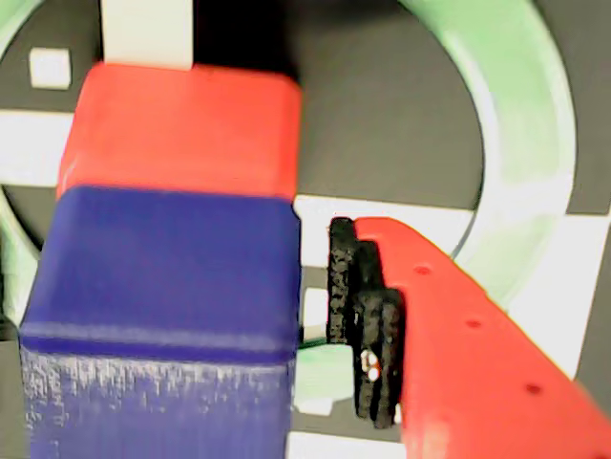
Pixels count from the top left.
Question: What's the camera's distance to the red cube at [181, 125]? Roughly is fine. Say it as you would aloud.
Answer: Six inches

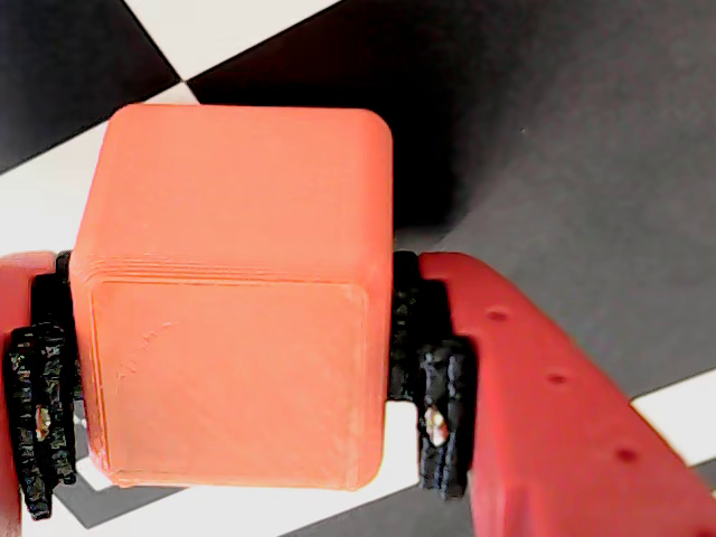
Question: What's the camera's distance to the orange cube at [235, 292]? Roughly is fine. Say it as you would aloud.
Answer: Four inches

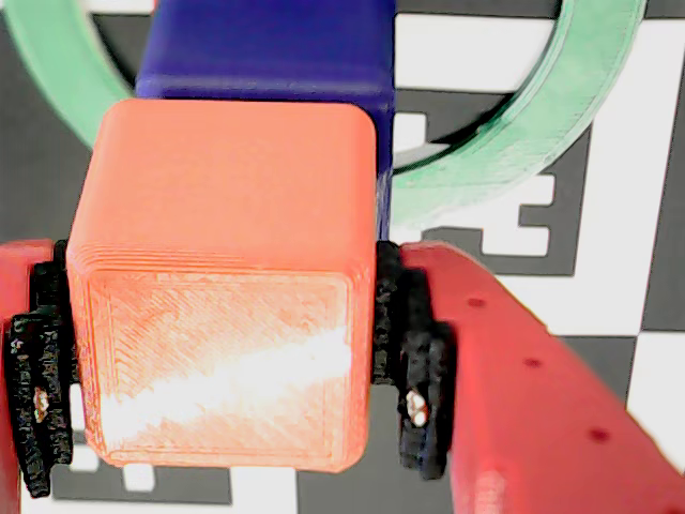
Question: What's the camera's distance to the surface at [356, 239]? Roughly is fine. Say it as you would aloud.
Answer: Four inches

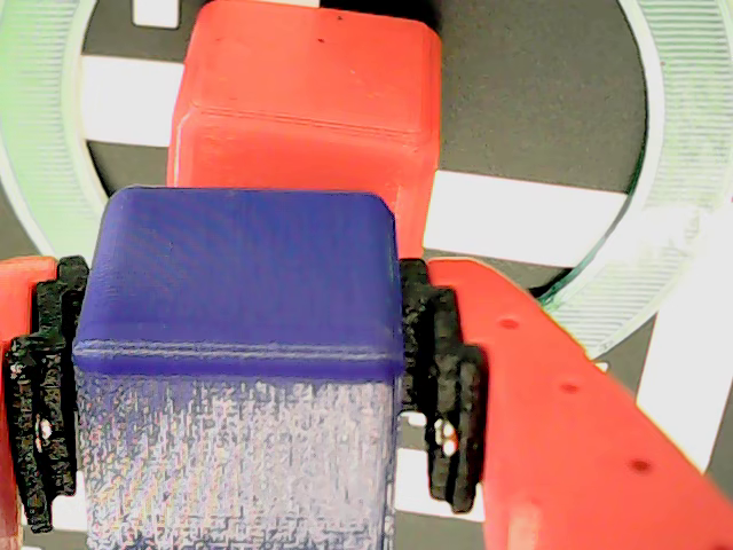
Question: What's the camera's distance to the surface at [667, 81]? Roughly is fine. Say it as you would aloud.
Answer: Seven inches

